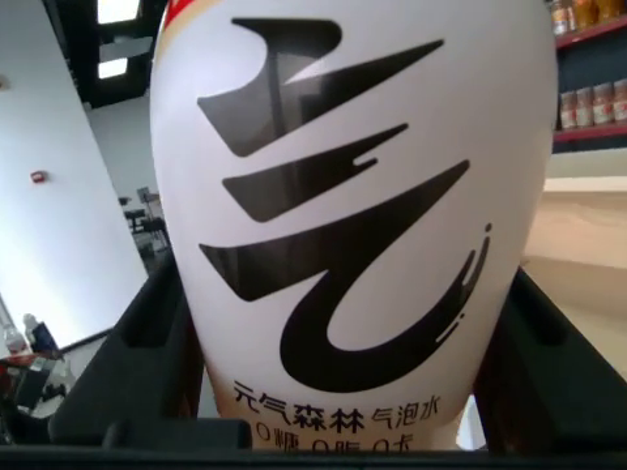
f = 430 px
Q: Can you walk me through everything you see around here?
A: A white drink container with bold black Chinese lettering fills the middle of the view, between dark gripper parts. Behind it is an indoor room with a white wall and a dark ceiling with bright lights on the left. On the right, jars or bottles stand on reddish shelves above a light wooden surface.
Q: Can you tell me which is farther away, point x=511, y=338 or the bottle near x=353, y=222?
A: point x=511, y=338
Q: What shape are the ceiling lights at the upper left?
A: Rectangular
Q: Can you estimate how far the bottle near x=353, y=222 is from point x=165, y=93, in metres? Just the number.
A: 0.034
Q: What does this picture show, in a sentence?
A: It shows a close-up of a white drink container labelled with black Chinese characters, between the dark jaws of a gripper in an indoor room.
